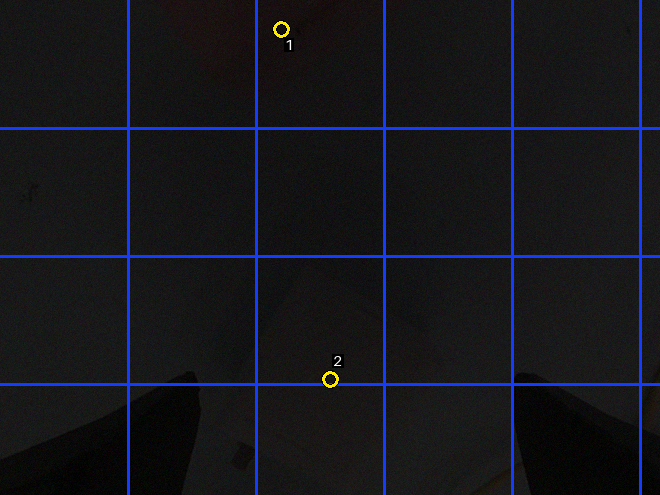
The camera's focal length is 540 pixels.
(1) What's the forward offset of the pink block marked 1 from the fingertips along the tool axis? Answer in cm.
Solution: 3.9 cm
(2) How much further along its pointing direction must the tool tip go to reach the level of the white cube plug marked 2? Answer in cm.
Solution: 1.1 cm
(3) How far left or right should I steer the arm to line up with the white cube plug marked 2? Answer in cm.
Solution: 0.7 cm to the left
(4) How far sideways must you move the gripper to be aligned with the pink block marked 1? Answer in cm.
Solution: 1.5 cm to the left
